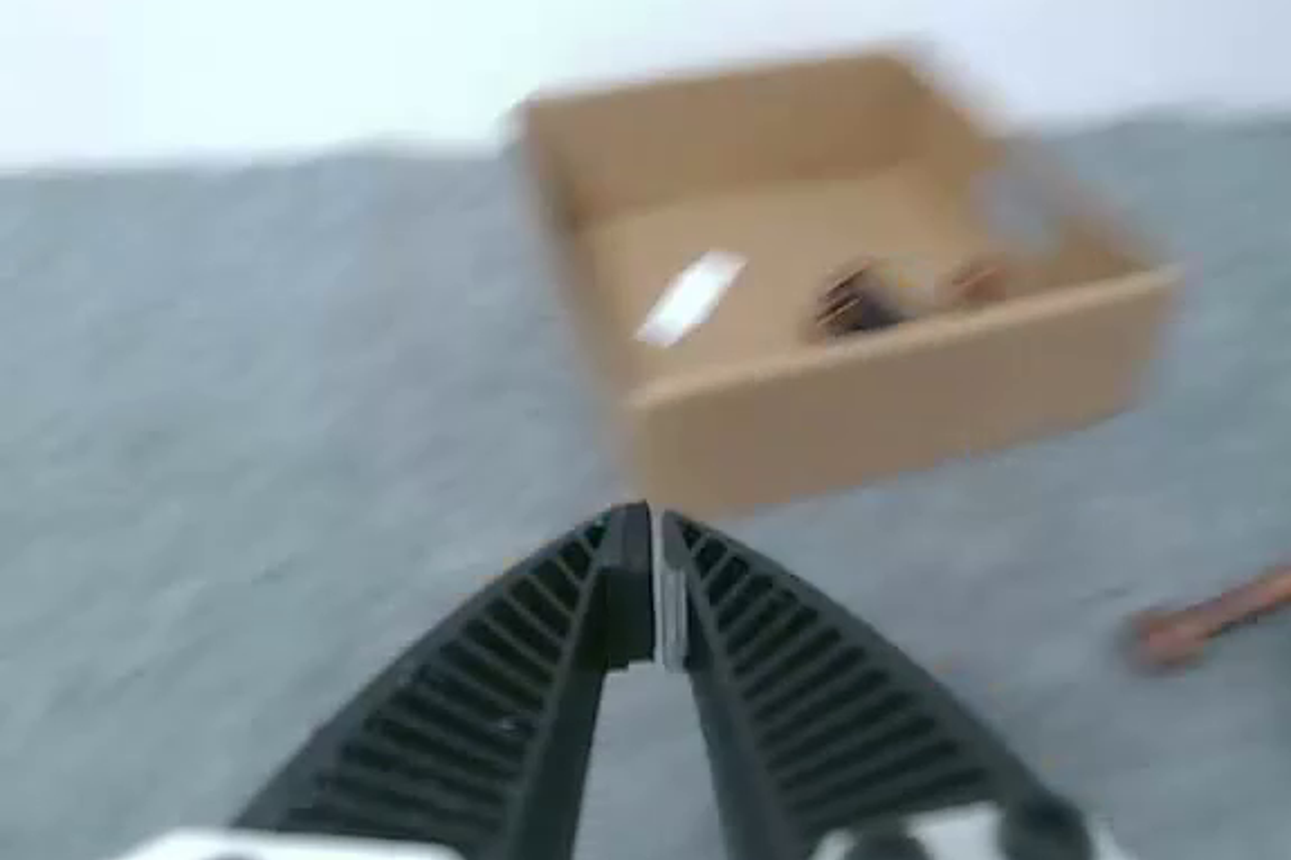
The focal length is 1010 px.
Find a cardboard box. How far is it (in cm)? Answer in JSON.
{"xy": [811, 167], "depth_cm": 48.4}
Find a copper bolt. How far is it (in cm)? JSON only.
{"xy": [1170, 638], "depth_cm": 30.0}
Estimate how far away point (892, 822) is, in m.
0.078
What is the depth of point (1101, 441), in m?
0.362
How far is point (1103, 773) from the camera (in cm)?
27.5
